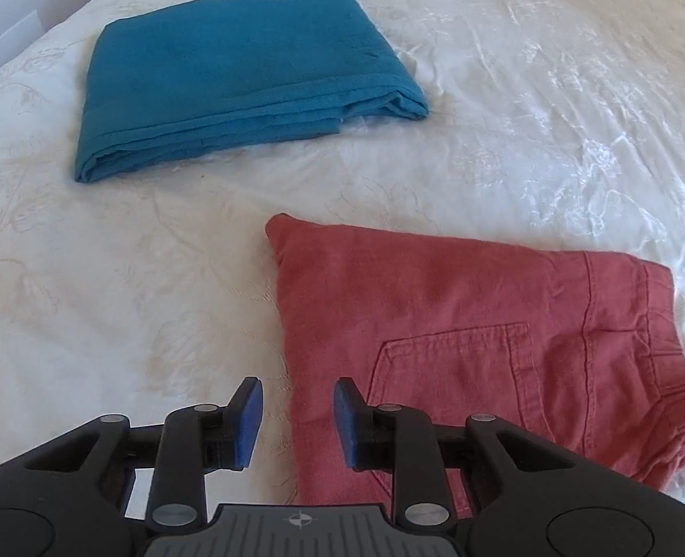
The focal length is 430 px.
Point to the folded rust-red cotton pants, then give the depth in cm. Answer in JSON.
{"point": [475, 332], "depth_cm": 24.7}
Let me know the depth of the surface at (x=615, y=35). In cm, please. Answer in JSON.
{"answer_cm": 64.9}
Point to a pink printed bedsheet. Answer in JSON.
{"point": null}
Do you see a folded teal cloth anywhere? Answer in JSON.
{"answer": true}
